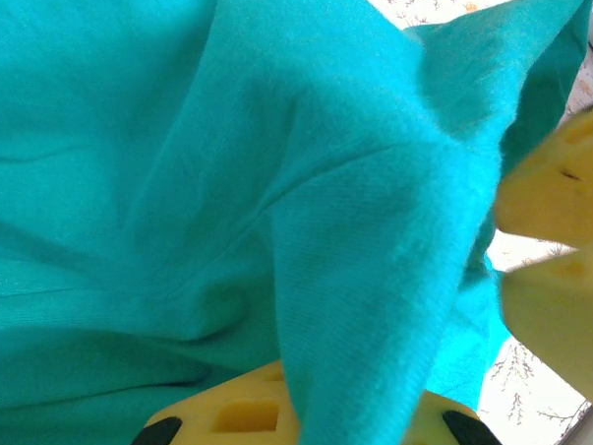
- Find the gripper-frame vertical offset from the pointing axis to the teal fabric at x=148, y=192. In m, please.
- 0.02 m up
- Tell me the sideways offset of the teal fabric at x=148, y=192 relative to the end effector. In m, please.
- 0.06 m to the left
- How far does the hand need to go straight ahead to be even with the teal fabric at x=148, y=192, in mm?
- 66 mm
